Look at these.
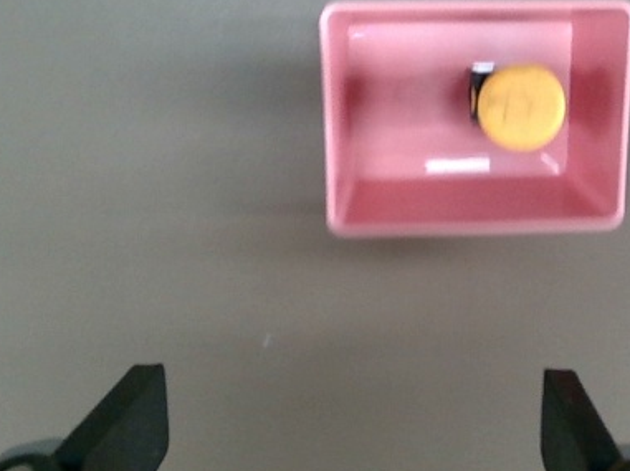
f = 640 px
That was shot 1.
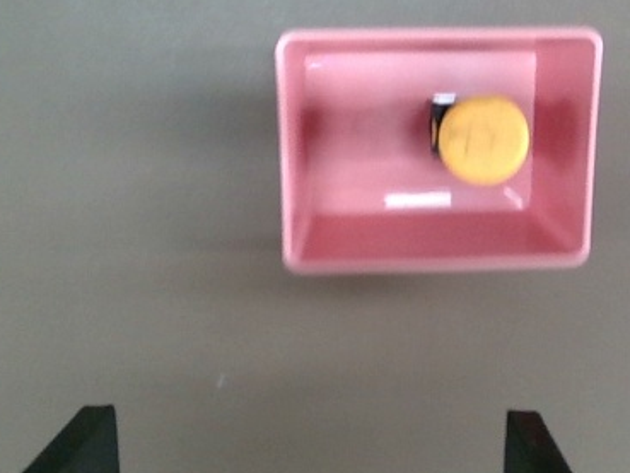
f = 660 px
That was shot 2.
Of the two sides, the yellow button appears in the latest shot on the right.
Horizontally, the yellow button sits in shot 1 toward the right.
